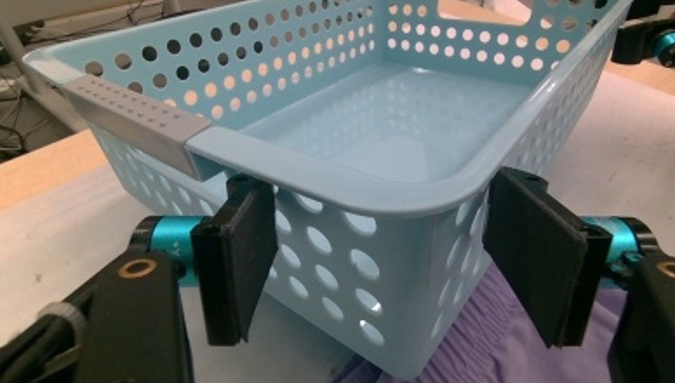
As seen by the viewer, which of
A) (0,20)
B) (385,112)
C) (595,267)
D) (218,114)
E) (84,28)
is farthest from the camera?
(84,28)

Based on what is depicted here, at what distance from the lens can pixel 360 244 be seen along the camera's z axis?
0.093m

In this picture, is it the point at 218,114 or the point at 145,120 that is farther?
the point at 218,114

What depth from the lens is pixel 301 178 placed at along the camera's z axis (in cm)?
8.3

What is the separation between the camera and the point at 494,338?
17.0 cm

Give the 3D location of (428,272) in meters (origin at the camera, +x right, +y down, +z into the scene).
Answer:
(0.022, 0.019, 0.090)

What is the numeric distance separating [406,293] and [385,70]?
31.6 cm

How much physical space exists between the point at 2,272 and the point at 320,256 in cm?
19.9

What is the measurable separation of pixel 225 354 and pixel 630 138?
36.2 cm

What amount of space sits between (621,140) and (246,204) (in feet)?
1.181

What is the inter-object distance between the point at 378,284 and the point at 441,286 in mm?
17

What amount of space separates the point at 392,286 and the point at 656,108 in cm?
40.8

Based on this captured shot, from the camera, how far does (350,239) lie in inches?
3.70

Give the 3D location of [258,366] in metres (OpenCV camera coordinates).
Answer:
(-0.036, 0.081, 0.175)

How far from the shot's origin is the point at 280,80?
30.7 cm

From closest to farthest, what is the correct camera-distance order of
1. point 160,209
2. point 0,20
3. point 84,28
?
point 160,209
point 0,20
point 84,28

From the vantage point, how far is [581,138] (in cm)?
31.9

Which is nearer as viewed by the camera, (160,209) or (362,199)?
(362,199)

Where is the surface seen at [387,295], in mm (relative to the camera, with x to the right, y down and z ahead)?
(13, 27, 98)

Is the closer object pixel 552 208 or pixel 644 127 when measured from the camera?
pixel 552 208

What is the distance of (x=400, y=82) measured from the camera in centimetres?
35.0

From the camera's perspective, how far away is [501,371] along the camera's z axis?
16.2cm

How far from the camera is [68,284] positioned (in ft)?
0.659
